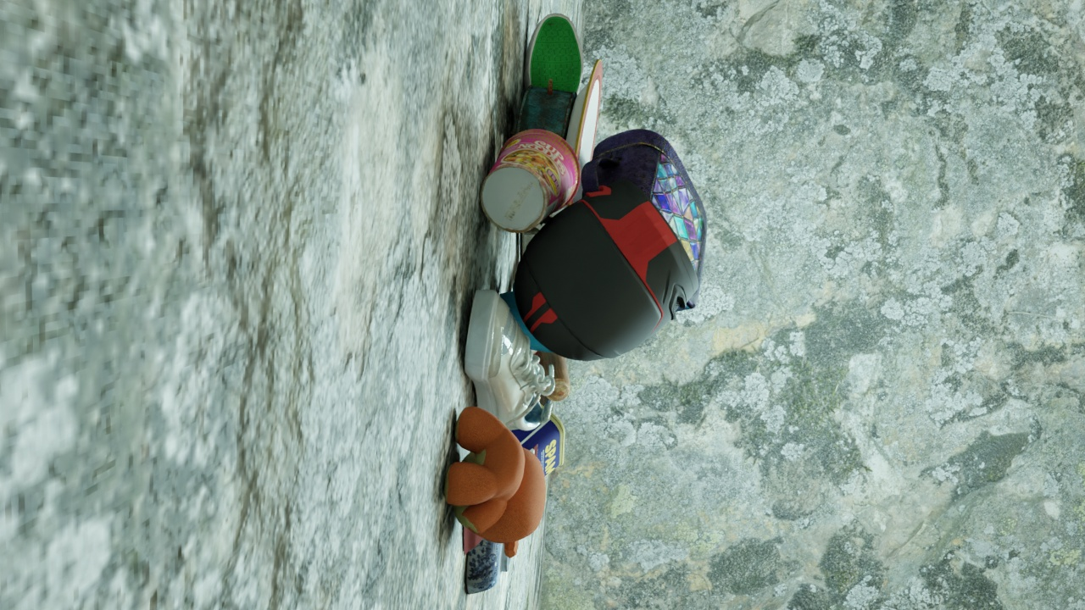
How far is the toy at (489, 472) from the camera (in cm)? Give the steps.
Edge pixels: (468, 407), (511, 556)
Real size parallel to the image plane ≈ 15.4 cm
Size in the image = √((511 − 468)² + (556 − 407)²) = 155 px
Focal length ≈ 780 px
Distance from the camera = focal length × real size ÷ size in the image = 780 × 15.4 ÷ 155 = 77.5 cm
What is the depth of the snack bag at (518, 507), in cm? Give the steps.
Edge pixels: (538, 456), (465, 552)
Real size parallel to the image plane ≈ 14.2 cm
Size in the image = √((538 − 465)² + (552 − 456)²) = 121 px
Distance from the camera = focal length × real size ÷ size in the image = 780 × 14.2 ÷ 121 = 91.5 cm
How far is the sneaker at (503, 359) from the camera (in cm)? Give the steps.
Edge pixels: (471, 308), (549, 418)
Real size parallel to the image plane ≈ 14.4 cm
Size in the image = √((549 − 471)² + (418 − 308)²) = 135 px
Distance from the camera = focal length × real size ÷ size in the image = 780 × 14.4 ÷ 135 = 83.2 cm
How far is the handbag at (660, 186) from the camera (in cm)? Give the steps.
Edge pixels: (594, 149), (702, 274)
Real size parallel to the image plane ≈ 22.0 cm
Size in the image = √((702 − 594)² + (274 − 149)²) = 165 px
Distance from the camera = focal length × real size ÷ size in the image = 780 × 22.0 ÷ 165 = 104.0 cm
